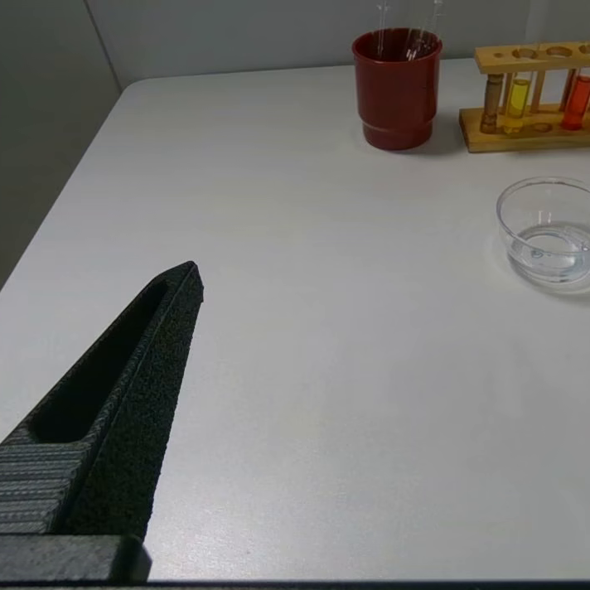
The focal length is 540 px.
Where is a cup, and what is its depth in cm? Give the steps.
Pixel: (396, 81)
Edge pixels: (357, 89), (437, 89)
Apparent size = 437 - 357 = 80 px
True size: about 7.3 cm
Depth = focal length * true size / apparent size = 540 * 7.3 / 80 = 49.3 cm
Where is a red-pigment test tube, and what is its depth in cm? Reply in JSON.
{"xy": [584, 81], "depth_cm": 47.9}
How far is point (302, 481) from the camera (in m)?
0.29
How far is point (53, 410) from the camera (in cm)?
8.0
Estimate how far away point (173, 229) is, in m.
0.46
